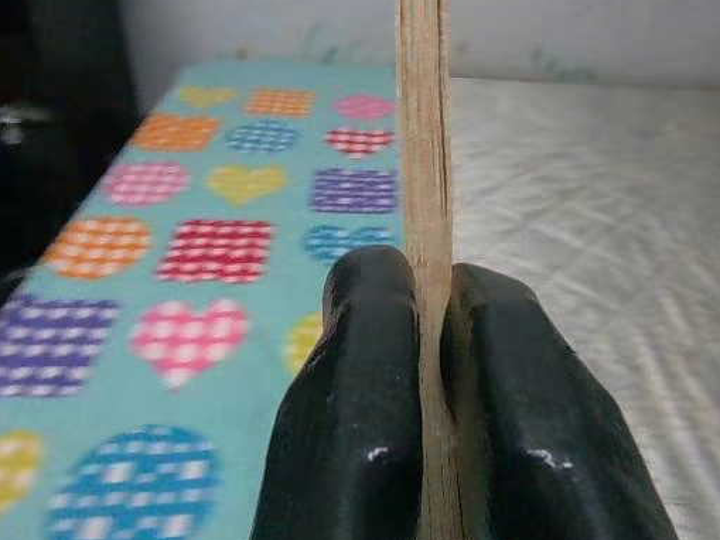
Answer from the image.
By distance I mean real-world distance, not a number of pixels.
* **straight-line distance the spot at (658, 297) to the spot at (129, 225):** 70 centimeters
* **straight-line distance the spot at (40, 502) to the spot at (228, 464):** 15 centimeters
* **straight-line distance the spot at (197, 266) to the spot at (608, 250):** 55 centimeters
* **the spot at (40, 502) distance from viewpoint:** 49 centimeters
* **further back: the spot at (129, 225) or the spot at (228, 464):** the spot at (129, 225)
